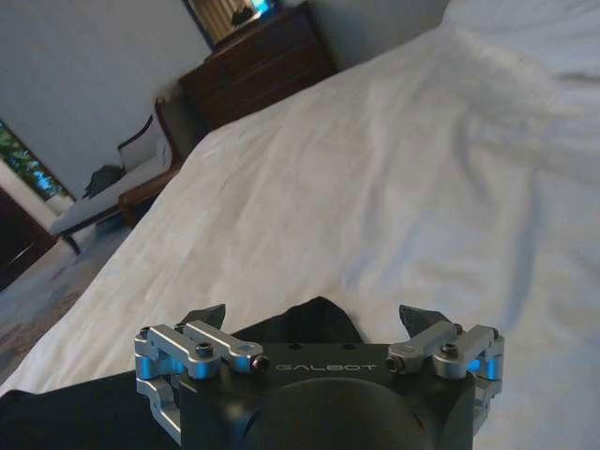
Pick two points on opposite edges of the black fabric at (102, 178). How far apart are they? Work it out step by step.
True size ≈ 42.0 cm
Edge pixels: (85, 190), (120, 167)
Size in pixels = sqrt((120 - 85)^2 + (190 - 167)^2) = 42 px
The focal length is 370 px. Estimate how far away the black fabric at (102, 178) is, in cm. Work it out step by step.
Distance = focal length * true size / size in pixels = 370 * 42.0 / 42 = 370.0 cm
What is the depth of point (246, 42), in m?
2.689
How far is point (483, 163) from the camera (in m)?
0.469
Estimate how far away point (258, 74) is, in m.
2.804
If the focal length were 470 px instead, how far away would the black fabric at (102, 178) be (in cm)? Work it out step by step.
Distance = focal length * true size / size in pixels = 470 * 42.0 / 42 = 470.0 cm
